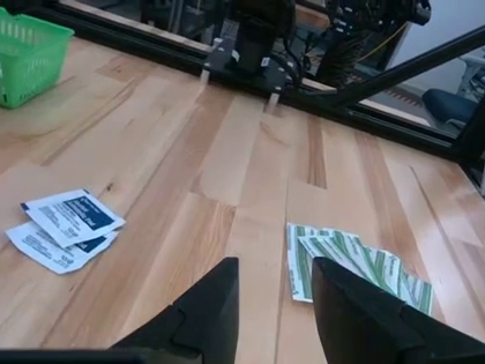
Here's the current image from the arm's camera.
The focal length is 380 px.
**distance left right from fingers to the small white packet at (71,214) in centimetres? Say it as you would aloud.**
Left: thirteen centimetres

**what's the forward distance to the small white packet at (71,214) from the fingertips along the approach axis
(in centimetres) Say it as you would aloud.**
Fifteen centimetres

